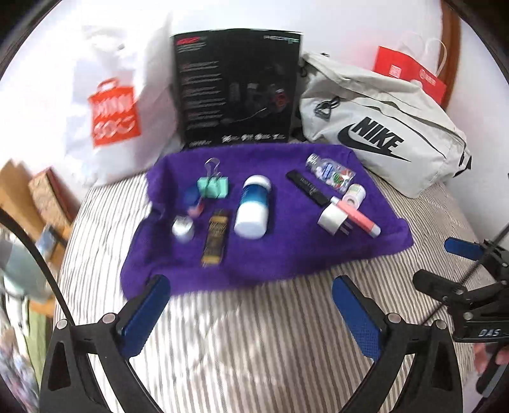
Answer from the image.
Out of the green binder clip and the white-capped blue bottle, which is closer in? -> The white-capped blue bottle
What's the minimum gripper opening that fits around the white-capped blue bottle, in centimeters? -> Approx. 3.5 cm
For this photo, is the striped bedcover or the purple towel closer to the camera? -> The striped bedcover
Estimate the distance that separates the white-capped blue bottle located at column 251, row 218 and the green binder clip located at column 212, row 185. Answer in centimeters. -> Approx. 9.3 cm
